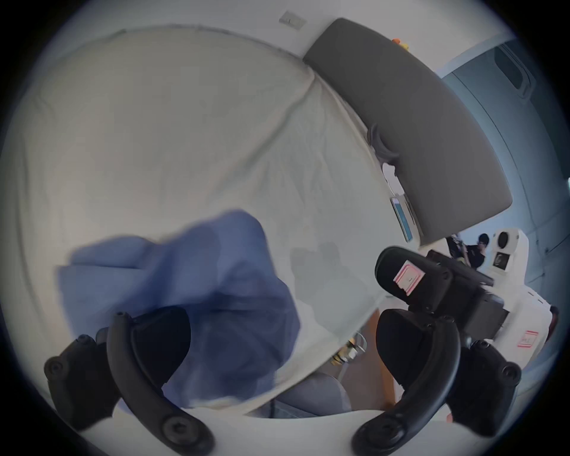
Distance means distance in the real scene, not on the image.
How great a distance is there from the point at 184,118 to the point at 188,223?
0.604 feet

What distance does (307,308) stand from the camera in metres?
0.219

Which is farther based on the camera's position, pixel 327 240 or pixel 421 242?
pixel 421 242

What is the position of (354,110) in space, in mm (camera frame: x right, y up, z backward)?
(375, 644, -724)

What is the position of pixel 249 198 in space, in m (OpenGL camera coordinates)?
(-0.050, 0.042, -0.228)

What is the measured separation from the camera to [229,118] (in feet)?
0.833

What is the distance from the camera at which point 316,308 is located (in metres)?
0.227

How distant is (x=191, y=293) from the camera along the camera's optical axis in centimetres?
14.1

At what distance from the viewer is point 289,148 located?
0.309m

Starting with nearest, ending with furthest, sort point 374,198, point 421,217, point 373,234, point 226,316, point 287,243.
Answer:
point 226,316
point 287,243
point 373,234
point 374,198
point 421,217

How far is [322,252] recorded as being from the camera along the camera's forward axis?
0.267 metres

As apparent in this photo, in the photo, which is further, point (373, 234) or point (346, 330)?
point (373, 234)

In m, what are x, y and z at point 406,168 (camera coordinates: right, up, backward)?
(0.536, 0.267, -0.589)

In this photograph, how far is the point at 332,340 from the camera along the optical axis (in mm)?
221

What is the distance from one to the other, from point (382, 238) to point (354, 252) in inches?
5.70

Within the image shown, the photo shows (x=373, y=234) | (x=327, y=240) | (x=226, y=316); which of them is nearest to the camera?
(x=226, y=316)

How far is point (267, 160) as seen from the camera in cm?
26.8

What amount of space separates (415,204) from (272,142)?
0.670 meters

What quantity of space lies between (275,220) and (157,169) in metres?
0.177

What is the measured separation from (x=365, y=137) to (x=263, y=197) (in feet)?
2.098

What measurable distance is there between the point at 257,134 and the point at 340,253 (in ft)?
0.866

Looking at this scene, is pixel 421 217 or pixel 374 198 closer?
pixel 374 198

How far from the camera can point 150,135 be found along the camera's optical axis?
16.8 cm
